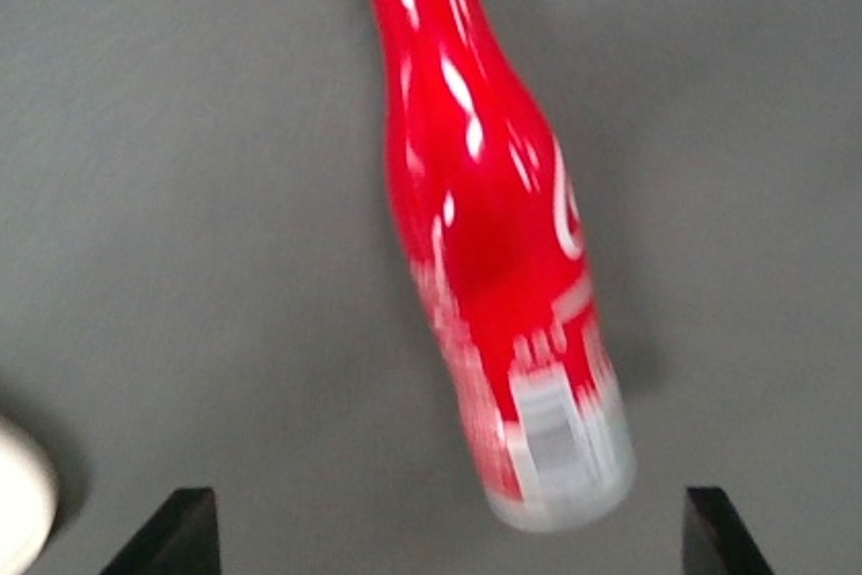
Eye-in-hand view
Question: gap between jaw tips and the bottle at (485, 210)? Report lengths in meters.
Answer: 0.079 m.

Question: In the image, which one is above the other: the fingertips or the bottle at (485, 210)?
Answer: The bottle at (485, 210).

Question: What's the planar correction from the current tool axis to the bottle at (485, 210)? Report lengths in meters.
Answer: Right by 0.008 m, up by 0.052 m.

